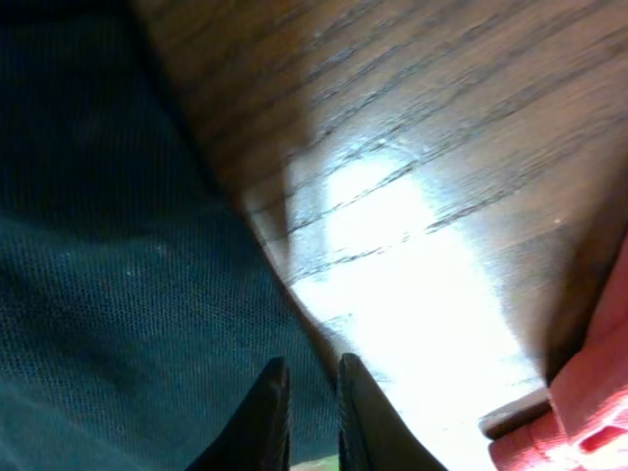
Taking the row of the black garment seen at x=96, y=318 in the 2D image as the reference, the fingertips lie below it.
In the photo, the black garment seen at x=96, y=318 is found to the left of the gripper.
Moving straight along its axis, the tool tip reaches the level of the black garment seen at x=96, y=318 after 0.010 m.
